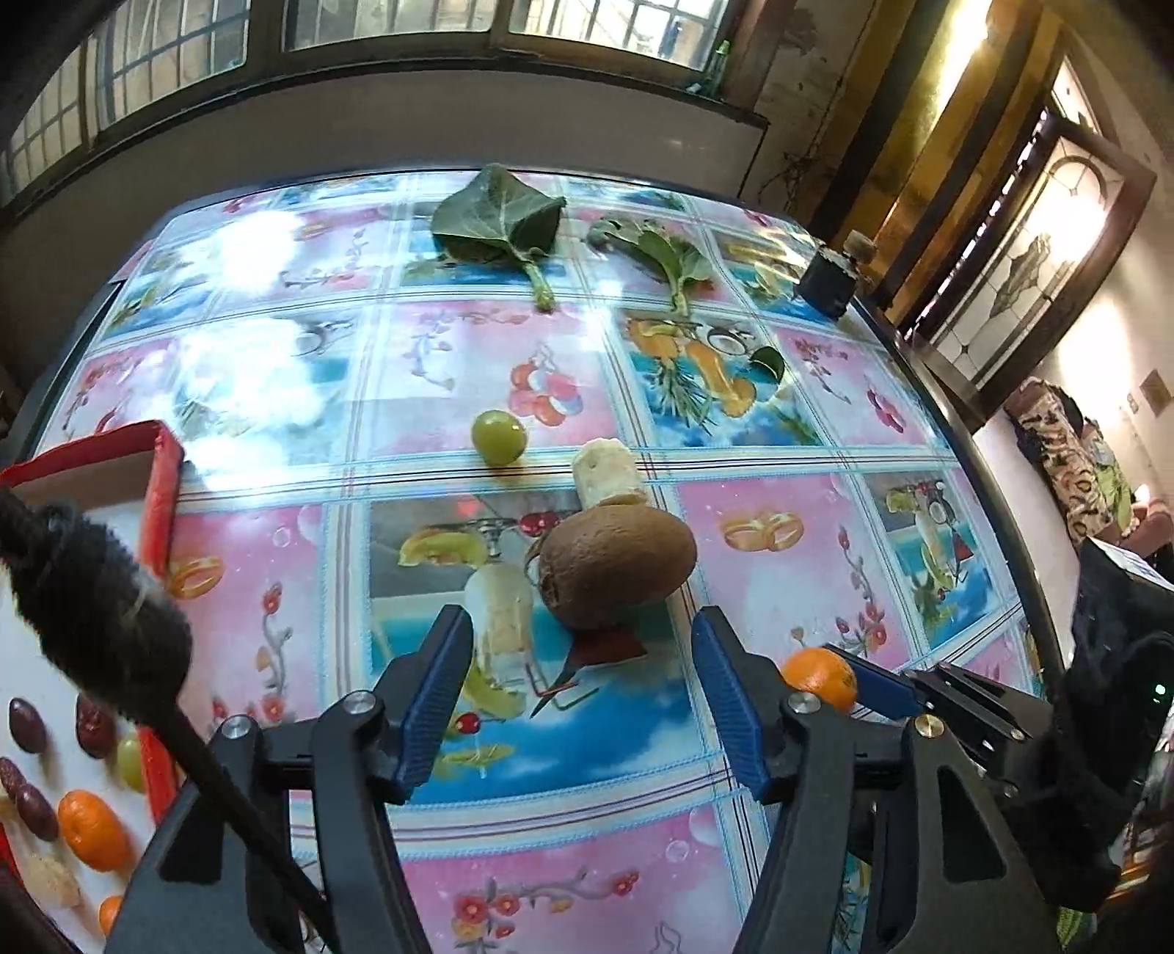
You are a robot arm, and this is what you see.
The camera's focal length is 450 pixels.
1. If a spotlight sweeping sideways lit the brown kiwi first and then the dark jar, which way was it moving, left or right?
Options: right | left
right
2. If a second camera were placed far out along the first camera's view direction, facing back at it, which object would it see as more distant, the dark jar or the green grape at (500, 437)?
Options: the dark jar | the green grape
the green grape
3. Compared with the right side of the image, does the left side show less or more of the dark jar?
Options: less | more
less
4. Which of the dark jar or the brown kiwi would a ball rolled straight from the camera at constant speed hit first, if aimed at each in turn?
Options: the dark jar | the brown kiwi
the brown kiwi
